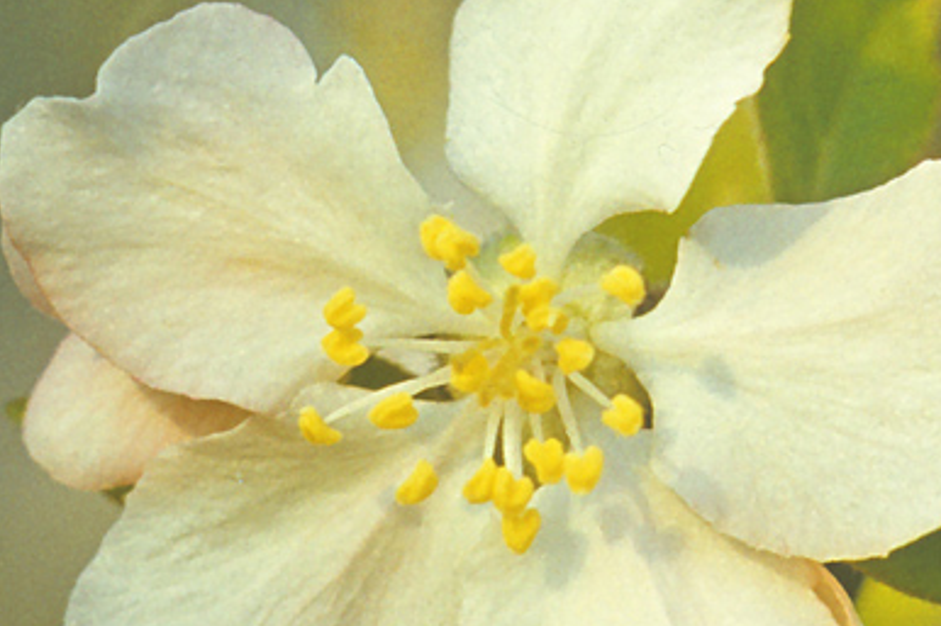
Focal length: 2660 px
Query: What does the flower center at [498, 373] measure across?
Result: I'd say 0.5 in.
Query: What is the distance between the camera and the flower center at [498, 373]?
Result: The camera is 3.8 in from the flower center at [498, 373].
Query: How far back from the lens is the open blossom cluster at [518, 381]?
Result: Looks like 3.7 in.
